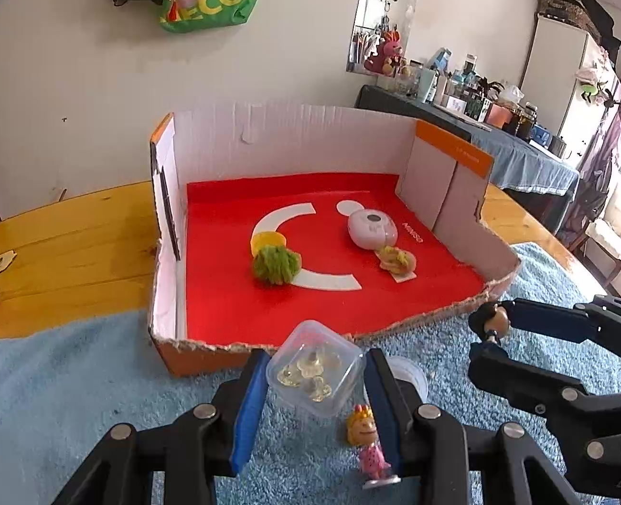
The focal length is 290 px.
Input: Tell me the distance between the camera and the point at (x=174, y=60). Measure in cm.
Output: 86.8 cm
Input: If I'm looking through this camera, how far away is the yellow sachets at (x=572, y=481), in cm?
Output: not found
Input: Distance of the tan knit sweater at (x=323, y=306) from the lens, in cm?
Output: can't see any tan knit sweater
Input: Find the cardboard tray. Give the pixel, then the depth in cm.
Output: (x=201, y=347), 13.0 cm
